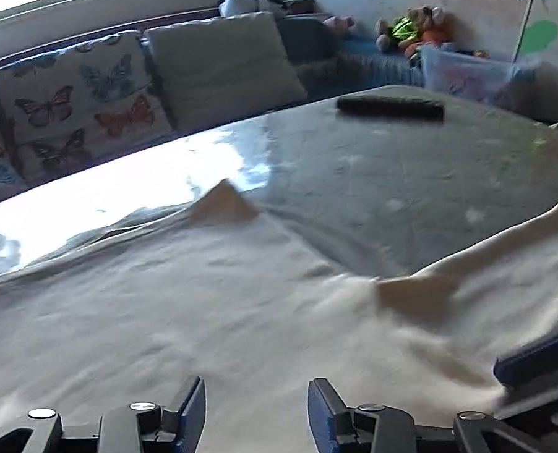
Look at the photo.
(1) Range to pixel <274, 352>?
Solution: 0.8ft from the camera.
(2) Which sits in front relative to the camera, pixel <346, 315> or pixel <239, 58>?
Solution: Pretty sure it's pixel <346, 315>.
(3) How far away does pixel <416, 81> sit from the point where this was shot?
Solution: Pixel <416, 81> sits about 5.9ft away.
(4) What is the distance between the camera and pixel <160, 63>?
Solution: Pixel <160, 63> sits about 5.7ft away.
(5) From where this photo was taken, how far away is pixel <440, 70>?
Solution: About 5.3ft.
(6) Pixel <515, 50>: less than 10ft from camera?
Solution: yes
